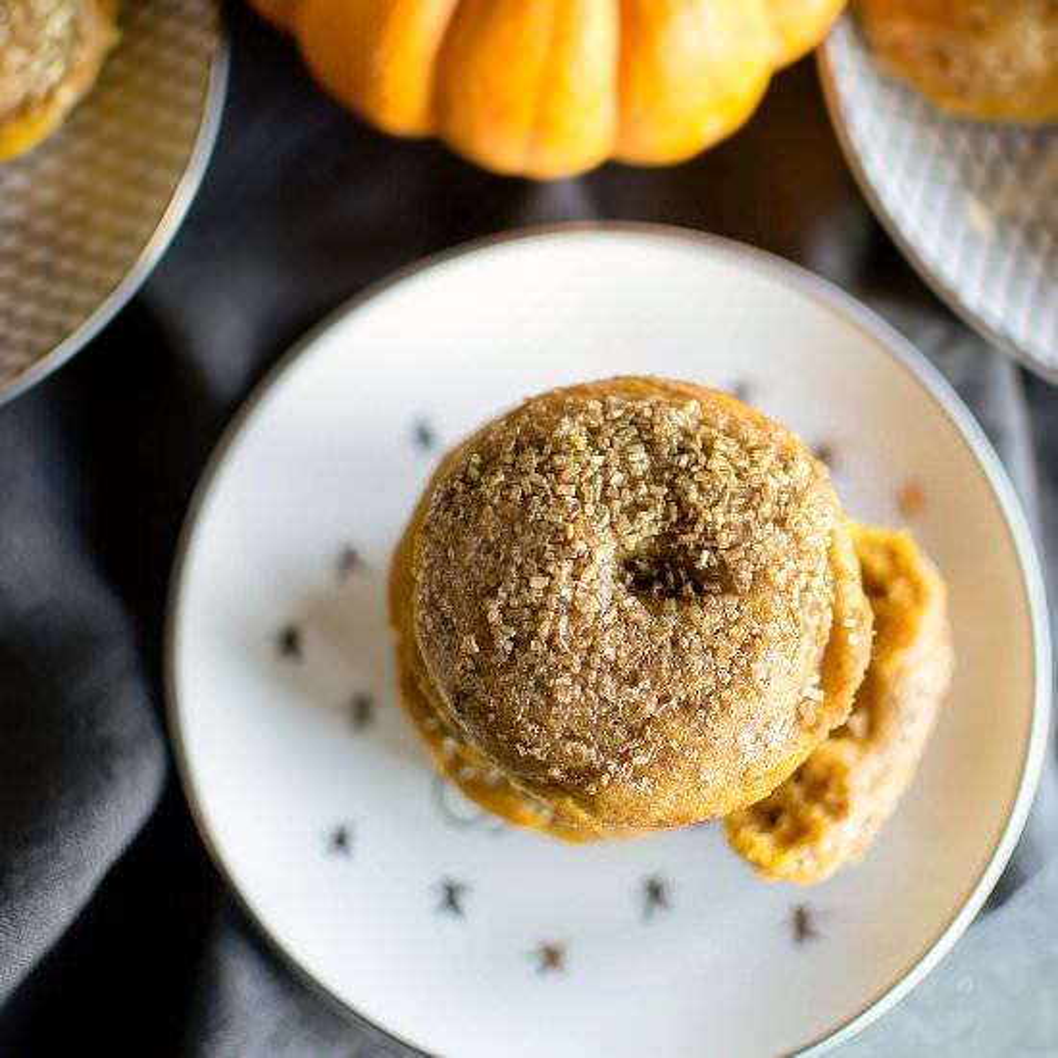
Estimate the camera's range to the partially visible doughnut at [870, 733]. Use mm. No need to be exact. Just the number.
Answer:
375
